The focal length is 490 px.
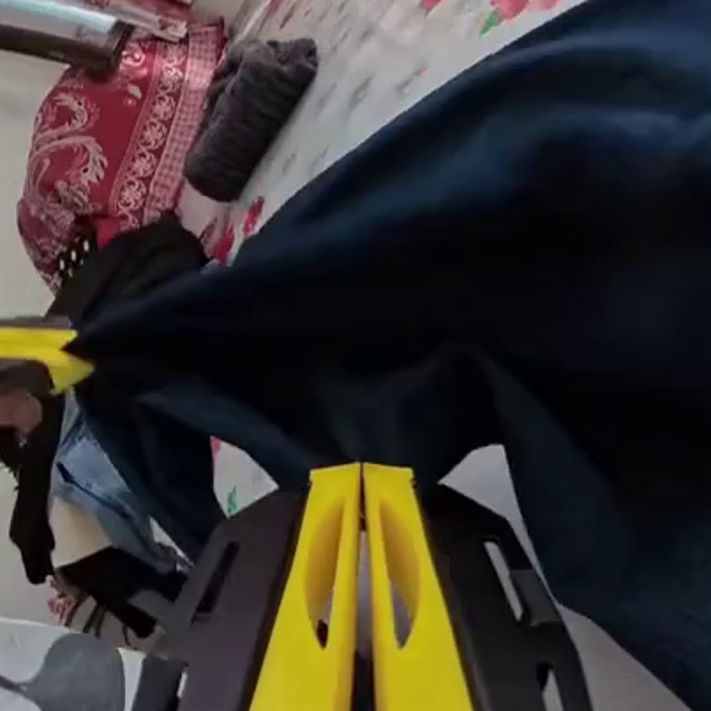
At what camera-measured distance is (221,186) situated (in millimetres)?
973

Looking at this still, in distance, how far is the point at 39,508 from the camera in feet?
2.79

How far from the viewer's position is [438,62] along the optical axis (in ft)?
1.65

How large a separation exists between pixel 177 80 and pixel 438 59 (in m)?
1.66

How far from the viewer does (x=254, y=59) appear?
2.684 feet

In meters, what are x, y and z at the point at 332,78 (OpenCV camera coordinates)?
(-0.033, -0.454, 0.763)

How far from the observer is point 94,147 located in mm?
1647

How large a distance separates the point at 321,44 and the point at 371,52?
0.27 meters

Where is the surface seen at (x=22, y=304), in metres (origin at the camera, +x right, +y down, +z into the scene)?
(-1.413, -0.292, 1.869)

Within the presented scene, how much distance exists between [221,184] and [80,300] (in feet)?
1.24

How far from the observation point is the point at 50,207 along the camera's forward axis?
1668mm

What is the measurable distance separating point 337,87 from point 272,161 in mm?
215

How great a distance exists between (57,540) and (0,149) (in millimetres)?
2032

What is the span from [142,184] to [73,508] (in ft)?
4.25

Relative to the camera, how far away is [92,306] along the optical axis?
3.108ft

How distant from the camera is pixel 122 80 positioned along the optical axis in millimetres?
1703

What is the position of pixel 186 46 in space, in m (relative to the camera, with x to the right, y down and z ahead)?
(-0.644, -1.272, 1.775)

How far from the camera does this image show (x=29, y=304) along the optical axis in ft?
6.20
